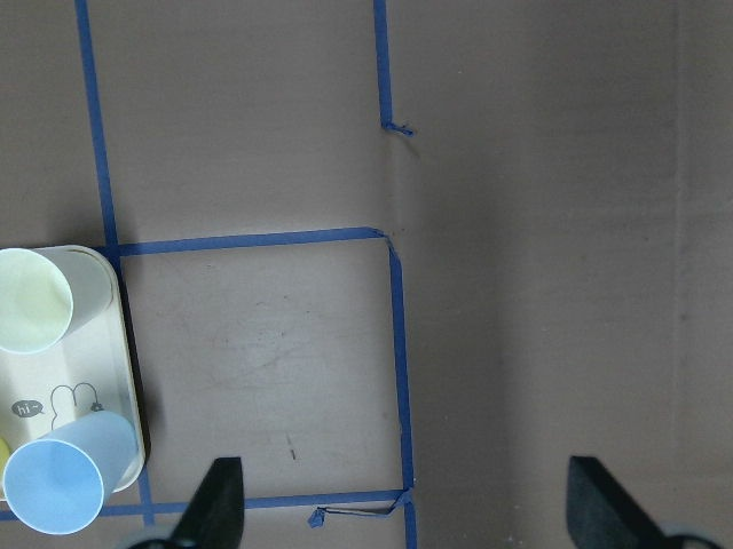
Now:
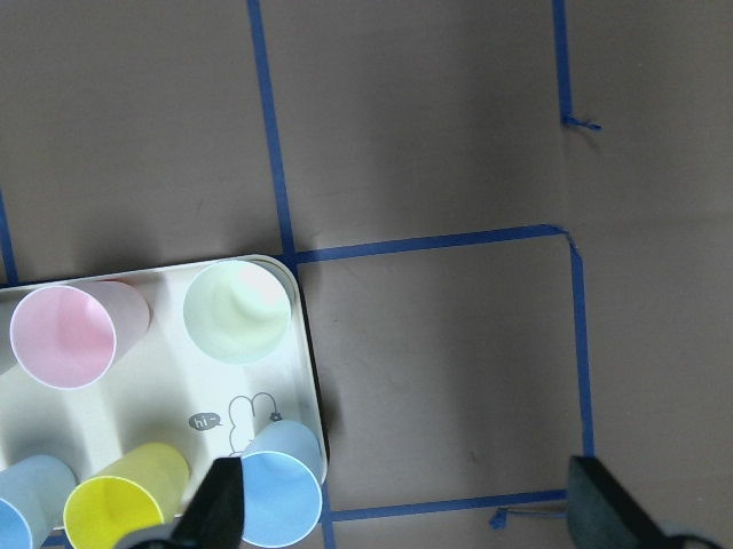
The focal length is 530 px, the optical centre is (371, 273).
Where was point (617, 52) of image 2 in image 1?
[436, 63]
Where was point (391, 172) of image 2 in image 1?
[213, 169]
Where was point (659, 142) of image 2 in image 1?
[476, 153]
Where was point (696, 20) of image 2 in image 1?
[514, 36]
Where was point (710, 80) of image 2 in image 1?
[527, 95]
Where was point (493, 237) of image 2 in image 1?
[313, 238]
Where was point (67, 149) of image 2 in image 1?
out of view
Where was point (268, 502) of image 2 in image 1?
[71, 490]
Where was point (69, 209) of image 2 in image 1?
out of view
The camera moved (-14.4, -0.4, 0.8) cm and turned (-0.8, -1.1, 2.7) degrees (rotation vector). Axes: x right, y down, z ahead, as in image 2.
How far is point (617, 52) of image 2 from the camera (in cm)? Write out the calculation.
In image 1: (436, 63)
Lens distortion: small
Corrected for the turn = (436, 63) rotated by (0.8, 1.1, -2.7) degrees = (437, 51)
Shift in x = 437 - 617 = -180 px
Pixels from centre = 437 - 371 = 66 px
Depth = (focal length * move right - pixels from centre * move ahead) / shift = (530 * (-14.4) - 66 * 0.8) / (-180) = (-7632 - 52.8) / (-180) = -7684.8 / (-180) = 42.7 cm
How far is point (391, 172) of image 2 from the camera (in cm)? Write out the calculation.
In image 1: (213, 169)
Lens distortion: small
Corrected for the turn = (213, 169) rotated by (0.8, 1.1, -2.7) degrees = (219, 169)
Shift in x = 219 - 391 = -172 px
Pixels from centre = 219 - 371 = -152 px
Depth = (focal length * move right - pixels from centre * move ahead) / shift = (530 * (-14.4) - (-152) * 0.8) / (-172) = (-7632 - (-121.6)) / (-172) = -7510.4 / (-172) = 43.7 cm
